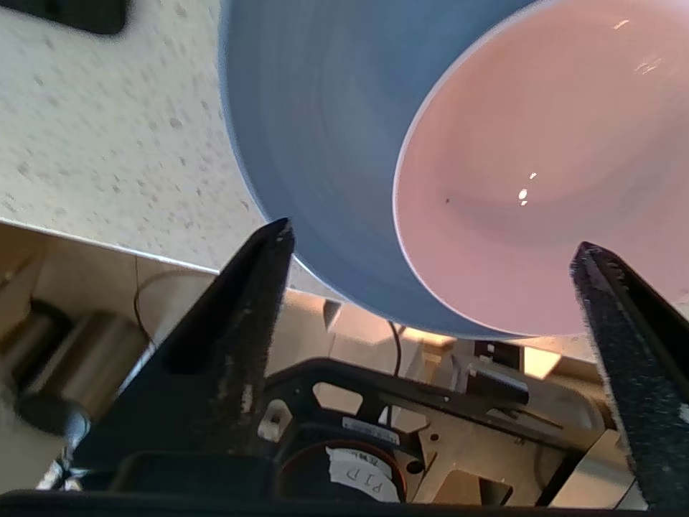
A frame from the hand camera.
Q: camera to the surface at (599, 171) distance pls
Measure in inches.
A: 7.8 inches
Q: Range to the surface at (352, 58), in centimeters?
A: 17.7 centimeters
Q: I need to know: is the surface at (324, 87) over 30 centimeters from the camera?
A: no
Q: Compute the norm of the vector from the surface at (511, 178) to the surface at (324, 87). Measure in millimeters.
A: 89 millimeters
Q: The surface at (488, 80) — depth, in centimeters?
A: 17.7 centimeters
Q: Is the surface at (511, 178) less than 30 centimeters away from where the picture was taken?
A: yes
